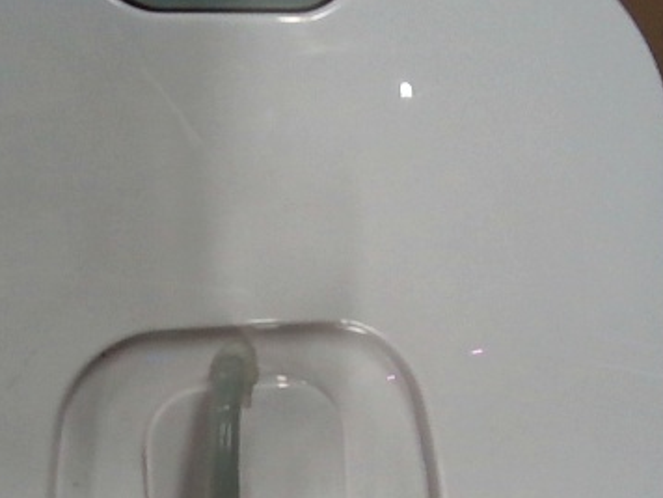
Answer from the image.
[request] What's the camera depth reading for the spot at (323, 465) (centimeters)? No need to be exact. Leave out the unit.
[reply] 18
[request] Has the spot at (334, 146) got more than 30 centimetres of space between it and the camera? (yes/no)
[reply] no
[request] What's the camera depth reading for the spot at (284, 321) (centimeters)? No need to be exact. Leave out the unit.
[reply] 18
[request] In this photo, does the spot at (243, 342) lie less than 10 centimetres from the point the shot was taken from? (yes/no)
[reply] no
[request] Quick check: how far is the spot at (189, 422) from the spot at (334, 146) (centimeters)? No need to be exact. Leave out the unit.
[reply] 8
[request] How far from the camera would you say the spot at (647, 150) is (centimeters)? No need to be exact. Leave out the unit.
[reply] 19
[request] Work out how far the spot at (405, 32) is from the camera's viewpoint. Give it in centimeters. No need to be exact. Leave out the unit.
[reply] 18
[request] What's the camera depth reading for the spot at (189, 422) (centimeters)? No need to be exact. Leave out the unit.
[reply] 17
